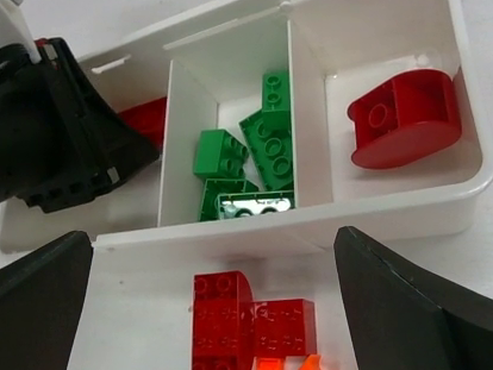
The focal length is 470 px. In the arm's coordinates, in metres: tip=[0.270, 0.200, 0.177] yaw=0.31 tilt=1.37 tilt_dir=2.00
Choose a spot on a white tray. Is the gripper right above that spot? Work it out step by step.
White tray: at (370, 13)
Going straight down, the gripper lands at: (358, 314)
Error right in the image ≈ 0.046 m
Error up in the image ≈ 0.150 m
Image right, in the arm's axes = (cos(yaw), sin(yaw)) = (cos(0.31), sin(0.31)) = (0.952, 0.305)
Image up, in the arm's axes = (-sin(yaw), cos(yaw)) = (-0.305, 0.952)
Move = error right × image right + error up × image up = 0.046 × (0.952, 0.305) + 0.150 × (-0.305, 0.952) = (-0.002, 0.157) m
Target = tip + move = (0.270, 0.200) + (-0.002, 0.157) = (0.268, 0.357) m
Distance to move = √((-0.002)² + 0.157²) = 0.157 m
Lined up (within 0.02 m)? 0.157 ≥ 0.02, so no
